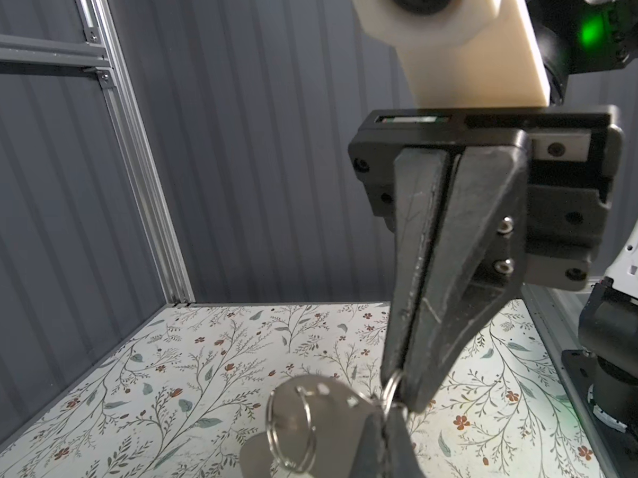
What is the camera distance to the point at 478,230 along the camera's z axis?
10.4 cm

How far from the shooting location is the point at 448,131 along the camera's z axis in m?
0.128

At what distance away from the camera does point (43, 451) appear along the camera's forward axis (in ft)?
1.691

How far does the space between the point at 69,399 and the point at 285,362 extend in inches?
12.20

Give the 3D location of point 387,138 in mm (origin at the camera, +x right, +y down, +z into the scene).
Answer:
(28, -38, 140)

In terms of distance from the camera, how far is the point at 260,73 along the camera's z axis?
65.4 centimetres

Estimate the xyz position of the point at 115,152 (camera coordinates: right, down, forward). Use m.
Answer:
(-0.371, -0.154, 0.745)

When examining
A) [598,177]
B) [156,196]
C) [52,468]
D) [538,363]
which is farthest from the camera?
[156,196]

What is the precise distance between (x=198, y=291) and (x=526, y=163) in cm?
85.0

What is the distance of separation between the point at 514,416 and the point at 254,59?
652 mm

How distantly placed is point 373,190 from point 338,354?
1.437ft

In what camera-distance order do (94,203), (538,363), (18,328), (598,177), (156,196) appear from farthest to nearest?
(156,196)
(94,203)
(18,328)
(538,363)
(598,177)

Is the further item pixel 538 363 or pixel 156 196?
pixel 156 196

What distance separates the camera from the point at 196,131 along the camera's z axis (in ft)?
2.401

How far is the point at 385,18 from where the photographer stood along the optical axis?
0.099 metres

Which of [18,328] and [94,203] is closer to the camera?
[18,328]

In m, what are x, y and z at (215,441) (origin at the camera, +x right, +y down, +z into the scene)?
(-0.119, 0.229, 0.467)

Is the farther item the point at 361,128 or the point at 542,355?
the point at 542,355

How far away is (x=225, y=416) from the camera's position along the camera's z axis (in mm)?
499

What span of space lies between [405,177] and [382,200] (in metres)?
0.047

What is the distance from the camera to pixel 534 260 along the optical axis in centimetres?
13.5

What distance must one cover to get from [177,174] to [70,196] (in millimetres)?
176

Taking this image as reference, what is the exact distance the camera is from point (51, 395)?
634 mm
